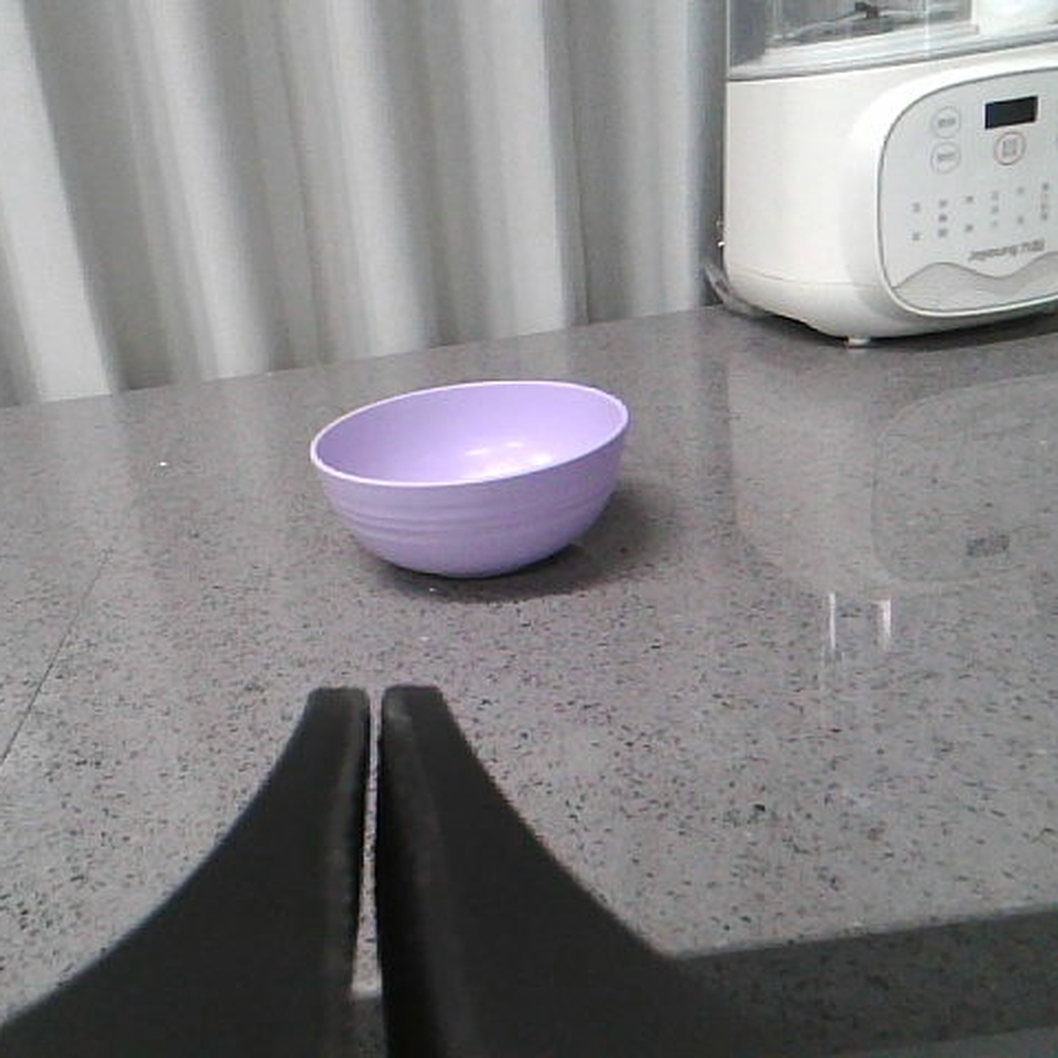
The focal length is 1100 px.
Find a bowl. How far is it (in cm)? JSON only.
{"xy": [448, 508], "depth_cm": 41.3}
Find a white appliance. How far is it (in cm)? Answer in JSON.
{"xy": [902, 137], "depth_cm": 62.1}
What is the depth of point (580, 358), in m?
0.78
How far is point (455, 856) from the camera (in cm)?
8.4
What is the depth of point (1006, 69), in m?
0.61
